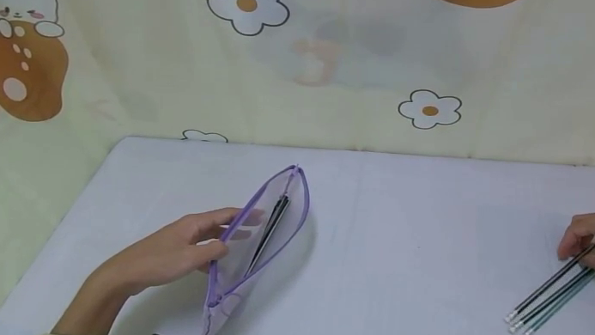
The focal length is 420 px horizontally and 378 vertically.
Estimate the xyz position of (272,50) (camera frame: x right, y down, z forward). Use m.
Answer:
(-0.031, -0.162, 0.524)

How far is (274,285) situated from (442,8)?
0.419 meters

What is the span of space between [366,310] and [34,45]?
21.07 inches

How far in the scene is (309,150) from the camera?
71.2cm

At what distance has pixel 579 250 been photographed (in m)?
0.533

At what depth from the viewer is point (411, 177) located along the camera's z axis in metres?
0.656

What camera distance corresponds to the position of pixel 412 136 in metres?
0.643

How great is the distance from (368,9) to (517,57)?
196 millimetres

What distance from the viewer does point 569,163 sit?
25.18 inches

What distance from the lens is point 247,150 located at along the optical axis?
71.6 cm

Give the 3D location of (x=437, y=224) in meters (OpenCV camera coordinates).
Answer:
(0.199, 0.091, 0.587)

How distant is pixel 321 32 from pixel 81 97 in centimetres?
37.1

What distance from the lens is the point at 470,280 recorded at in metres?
0.529

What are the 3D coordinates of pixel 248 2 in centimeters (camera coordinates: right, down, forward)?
(-5.4, -20.4, 46.4)

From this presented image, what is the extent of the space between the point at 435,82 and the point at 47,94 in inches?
19.31

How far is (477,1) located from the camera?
416 mm

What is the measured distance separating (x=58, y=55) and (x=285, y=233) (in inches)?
15.21

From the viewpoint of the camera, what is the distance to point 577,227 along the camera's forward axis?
0.497 m
